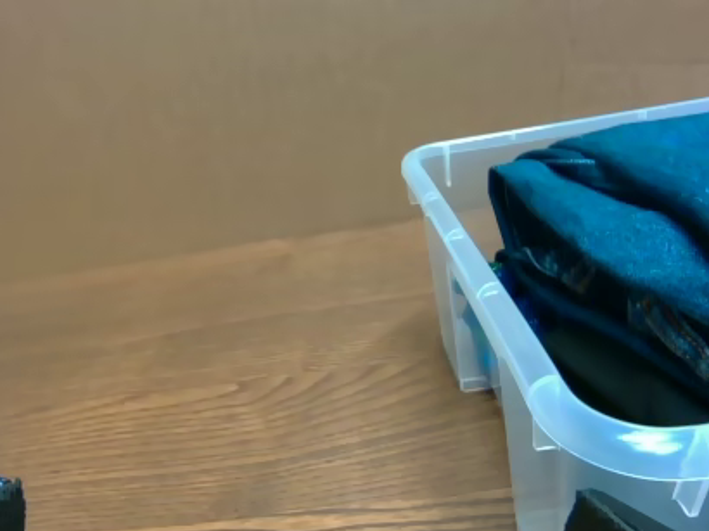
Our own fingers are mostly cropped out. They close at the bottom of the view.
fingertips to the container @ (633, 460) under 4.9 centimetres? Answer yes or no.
No.
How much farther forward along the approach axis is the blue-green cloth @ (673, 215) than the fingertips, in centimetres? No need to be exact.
15 centimetres forward.
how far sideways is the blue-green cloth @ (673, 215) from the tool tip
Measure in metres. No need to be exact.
0.16 metres right, approximately.
